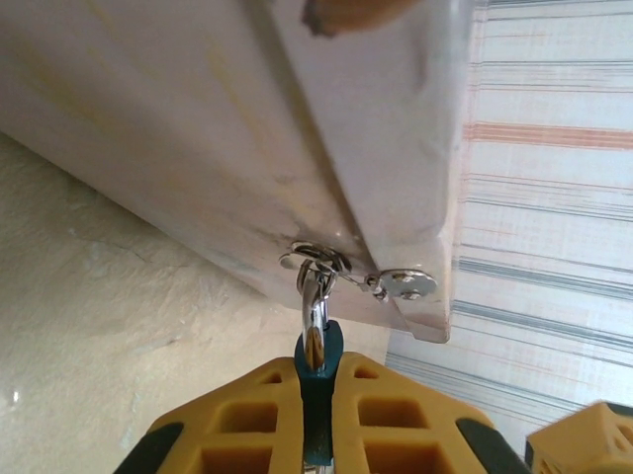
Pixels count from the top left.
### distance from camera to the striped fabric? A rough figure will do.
601mm

